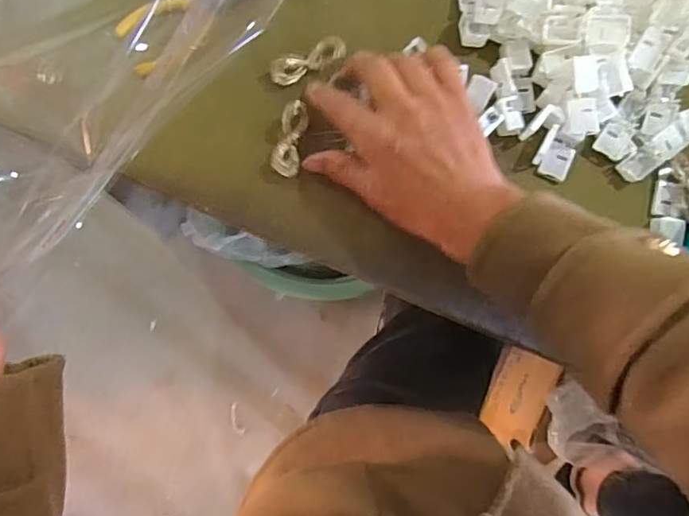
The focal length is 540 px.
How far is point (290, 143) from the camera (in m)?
0.38
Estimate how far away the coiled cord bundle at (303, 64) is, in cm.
39.8
